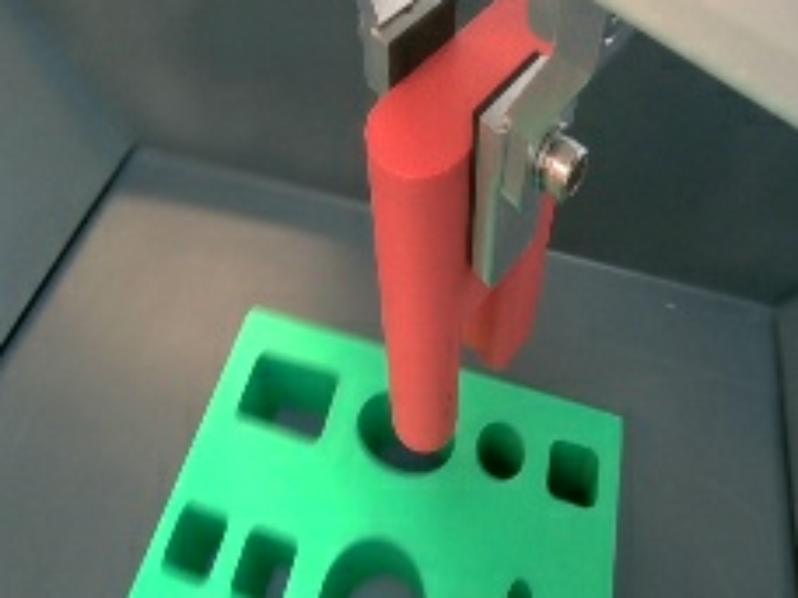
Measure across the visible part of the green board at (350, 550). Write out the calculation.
Real size ≈ 23.4 cm
Endpoints: (150, 539), (612, 565)
Size in the image = √((612 - 150)² + (565 - 539)²) = 463 px
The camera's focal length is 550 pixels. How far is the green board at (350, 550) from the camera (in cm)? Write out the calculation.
Depth = focal length · real size / size in the image = 550 · 23.4 / 463 = 27.8 cm
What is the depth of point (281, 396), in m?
0.357
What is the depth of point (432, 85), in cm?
12.6
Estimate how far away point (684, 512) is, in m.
0.331
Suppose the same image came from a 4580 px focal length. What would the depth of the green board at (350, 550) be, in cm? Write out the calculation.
Depth = focal length · real size / size in the image = 4580 · 23.4 / 463 = 231.5 cm
